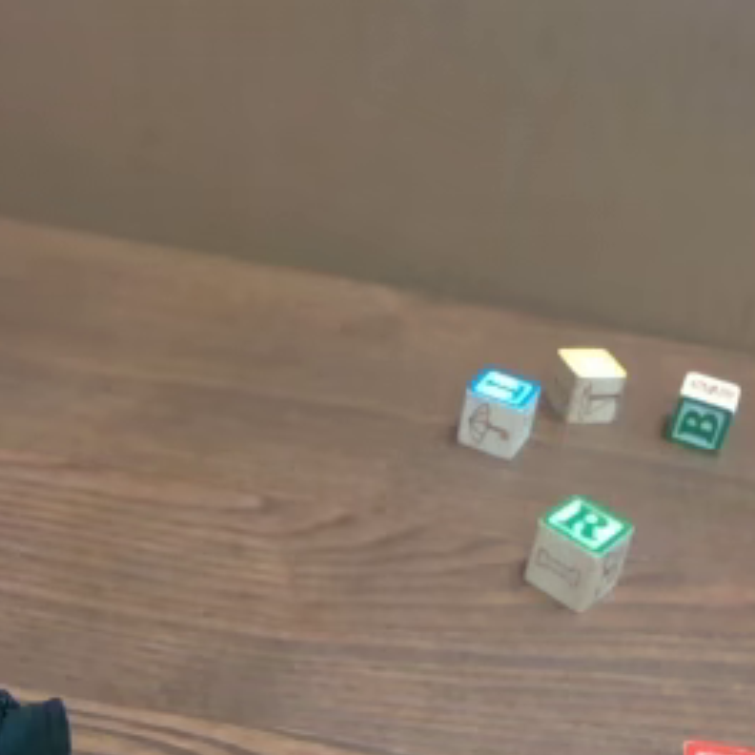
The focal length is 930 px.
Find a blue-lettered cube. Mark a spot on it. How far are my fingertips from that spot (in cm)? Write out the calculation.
Where the fingertips would meet: pixel (470, 747), depth ≈ 9.5 cm
Blue-lettered cube: pixel (499, 396), depth ≈ 45.0 cm
Ahead = object depth − fingertip depth = 45.0 − 9.5 = 35.5 cm
Right of the fingertips ≈ 1.0 cm
Down from the fingertips ≈ -4.5 cm
Total distance = √(ahead² + right² + down²) = √(35.5² + 1.0² + (-4.5)²) = 35.8 cm
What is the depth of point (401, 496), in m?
0.42
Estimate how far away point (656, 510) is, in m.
0.45
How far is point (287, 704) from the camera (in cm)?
30.8
